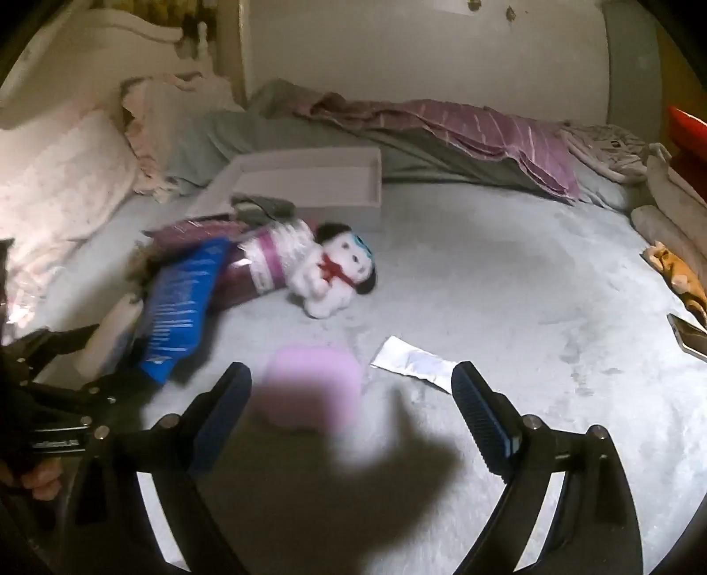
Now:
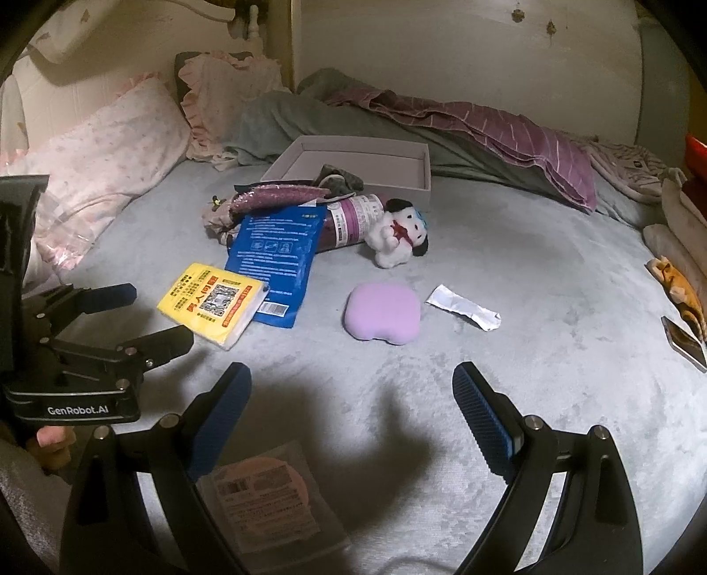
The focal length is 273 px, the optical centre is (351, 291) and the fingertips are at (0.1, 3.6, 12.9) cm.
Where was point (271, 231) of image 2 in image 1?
[180, 284]
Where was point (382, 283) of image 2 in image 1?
[309, 345]
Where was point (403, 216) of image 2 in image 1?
[336, 246]
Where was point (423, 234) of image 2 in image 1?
[368, 266]
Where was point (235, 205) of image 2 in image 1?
[148, 253]
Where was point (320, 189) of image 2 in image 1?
[234, 223]
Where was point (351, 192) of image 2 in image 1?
[272, 222]
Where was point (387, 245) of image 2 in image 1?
[315, 291]
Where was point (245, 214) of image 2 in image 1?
[160, 262]
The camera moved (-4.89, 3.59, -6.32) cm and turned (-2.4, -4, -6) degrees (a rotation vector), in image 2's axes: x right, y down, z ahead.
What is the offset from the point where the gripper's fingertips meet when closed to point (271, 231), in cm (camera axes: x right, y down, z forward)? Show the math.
Match in image 1: (180, 284)
Lens distortion: too large to triangulate
Depth ≈ 26.4 cm
Right of the camera ≈ -8.1 cm
Down from the camera ≈ -6.1 cm
Offset = (right, down, depth) - fingertips = (-8.1, -6.1, 26.4) - (0.1, 3.6, 12.9) = (-8.2, -9.7, 13.5) cm
Would the fingertips close on that exact spot? no
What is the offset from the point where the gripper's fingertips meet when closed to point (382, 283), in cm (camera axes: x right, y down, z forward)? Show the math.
Match in image 1: (309, 345)
Lens distortion: small
With the camera's turn undone = (309, 345) rotated by (2.4, 4, 6) degrees = (324, 329)
Parallax in x = 324 - 382 = -58 px
Pixels from centre = 324 - 351 = -27 px
Depth = (focal length · move right - pixels from centre · move ahead) / parallax = (273 · (-4.89) - (-27) · (-6.32)) / (-58) = (-1334.97 - 170.64) / (-58) = -1505.61 / (-58) = 26.0 cm
Right of the camera = (x - centre x) · depth / focal length = (382 - 351) · 26.0 / 273 = 3.0 cm
Down from the camera = (y - centre y) · depth / focal length = (283 - 291) · 26.0 / 273 = -0.8 cm
Offset = (right, down, depth) - fingertips = (3.0, -0.8, 26.0) - (0.1, 3.6, 12.9) = (2.9, -4.4, 13.1) cm
Would the fingertips close on that exact spot? no
